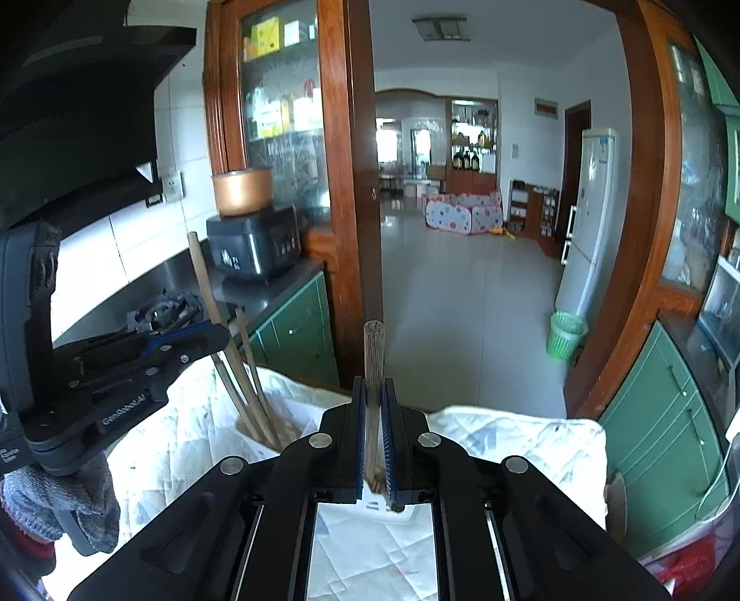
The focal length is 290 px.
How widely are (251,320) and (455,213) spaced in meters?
3.438

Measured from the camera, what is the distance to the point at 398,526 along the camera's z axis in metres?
0.278

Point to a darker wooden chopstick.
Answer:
(374, 355)

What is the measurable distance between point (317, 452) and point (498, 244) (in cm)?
373.2

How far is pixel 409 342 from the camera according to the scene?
1.830m

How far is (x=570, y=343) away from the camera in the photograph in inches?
56.62

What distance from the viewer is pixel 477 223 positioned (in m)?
3.524

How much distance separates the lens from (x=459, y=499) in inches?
2.10

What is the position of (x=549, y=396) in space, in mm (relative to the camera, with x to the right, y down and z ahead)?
(1026, 466, 1335)

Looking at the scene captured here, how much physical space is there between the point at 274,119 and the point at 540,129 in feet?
12.620

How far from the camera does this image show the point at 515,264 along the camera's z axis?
2.790 m

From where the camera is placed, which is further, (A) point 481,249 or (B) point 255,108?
(A) point 481,249

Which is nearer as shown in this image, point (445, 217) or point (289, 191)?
point (289, 191)

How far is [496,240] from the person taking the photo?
344.9 cm

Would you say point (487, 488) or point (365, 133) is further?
point (365, 133)

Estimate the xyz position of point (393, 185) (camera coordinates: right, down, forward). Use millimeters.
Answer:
(450, -2305, 4702)

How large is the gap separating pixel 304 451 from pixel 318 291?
3.253 ft

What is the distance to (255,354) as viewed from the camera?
0.754m
